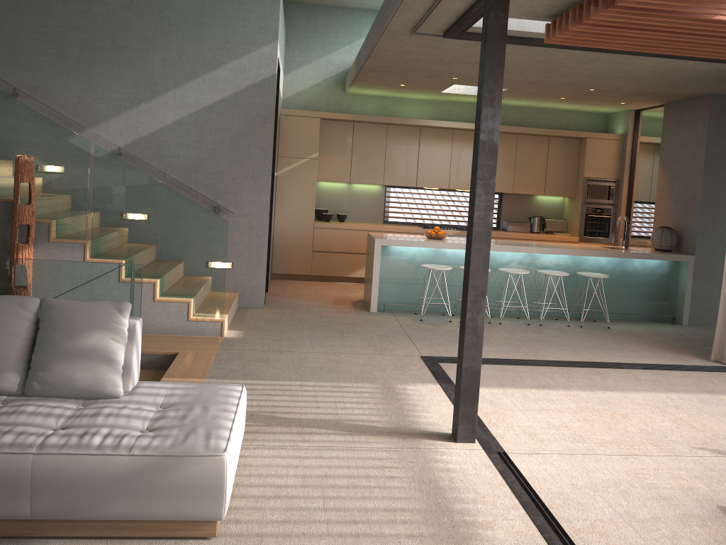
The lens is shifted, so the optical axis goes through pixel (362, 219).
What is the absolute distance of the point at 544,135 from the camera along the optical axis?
994 cm

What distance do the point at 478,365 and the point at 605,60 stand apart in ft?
12.8

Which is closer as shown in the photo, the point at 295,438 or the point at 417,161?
the point at 295,438

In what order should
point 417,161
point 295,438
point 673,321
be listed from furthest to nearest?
point 417,161 → point 673,321 → point 295,438

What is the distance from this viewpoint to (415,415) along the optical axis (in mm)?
4323

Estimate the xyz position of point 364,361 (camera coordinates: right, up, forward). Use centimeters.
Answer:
(1, -125, 552)

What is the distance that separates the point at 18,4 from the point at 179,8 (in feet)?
5.69

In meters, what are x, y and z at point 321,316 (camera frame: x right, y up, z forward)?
(-0.48, -1.11, 7.22)

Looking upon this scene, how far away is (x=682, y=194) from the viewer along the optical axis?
27.3ft

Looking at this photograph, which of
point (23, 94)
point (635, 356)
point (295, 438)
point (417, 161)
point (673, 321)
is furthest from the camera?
point (417, 161)

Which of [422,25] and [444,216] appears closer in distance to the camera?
[422,25]

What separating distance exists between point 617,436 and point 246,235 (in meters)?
4.60

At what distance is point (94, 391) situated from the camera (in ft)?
10.4

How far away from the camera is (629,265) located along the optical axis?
8.09 metres

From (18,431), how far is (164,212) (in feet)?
11.2

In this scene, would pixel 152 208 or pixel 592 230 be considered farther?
pixel 592 230

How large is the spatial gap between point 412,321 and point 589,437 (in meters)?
3.24

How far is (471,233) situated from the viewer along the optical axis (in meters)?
3.83

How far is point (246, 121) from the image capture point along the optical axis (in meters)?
7.30

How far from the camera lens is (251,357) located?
17.8 ft

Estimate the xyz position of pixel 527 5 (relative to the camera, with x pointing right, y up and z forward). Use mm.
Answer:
(1213, 1578, 4612)

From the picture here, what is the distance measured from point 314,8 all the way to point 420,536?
28.1ft

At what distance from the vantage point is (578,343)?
672 cm
